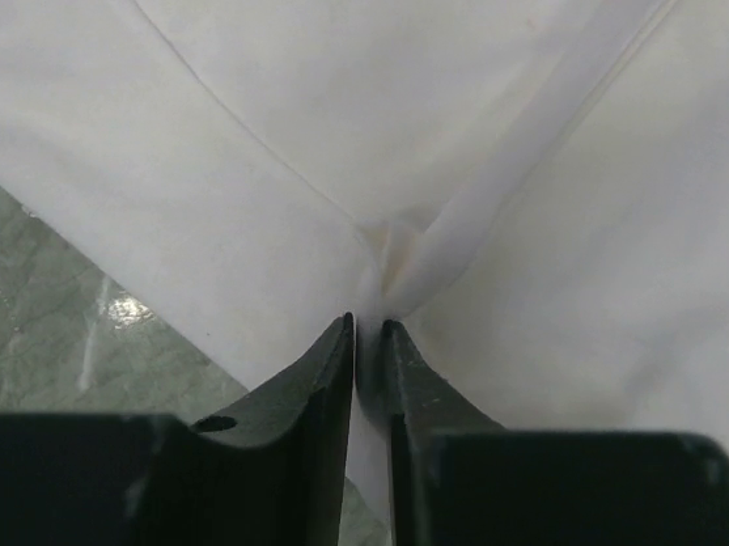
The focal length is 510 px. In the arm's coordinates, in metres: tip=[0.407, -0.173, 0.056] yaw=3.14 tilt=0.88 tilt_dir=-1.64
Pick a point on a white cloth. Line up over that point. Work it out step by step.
White cloth: at (284, 142)
Spot straight below the gripper: (366, 321)
Offset right in the image ≈ -0.030 m
Offset up in the image ≈ 0.064 m
Image right, in the arm's axes = (cos(yaw), sin(yaw)) = (cos(3.14), sin(3.14)) = (-1.000, 0.002)
Image up, in the arm's axes = (-sin(yaw), cos(yaw)) = (-0.002, -1.000)
Move = offset right * image right + offset up * image up = -0.030 * (-1.000, 0.002) + 0.064 * (-0.002, -1.000) = (0.030, -0.064) m
Goal = tip + move = (0.407, -0.173) + (0.030, -0.064) = (0.437, -0.237) m
Distance to move = sqrt(0.030^2 + (-0.064)^2) = 0.071 m
Lined up already (within 0.02 m)? 0.071 >= 0.02, so no
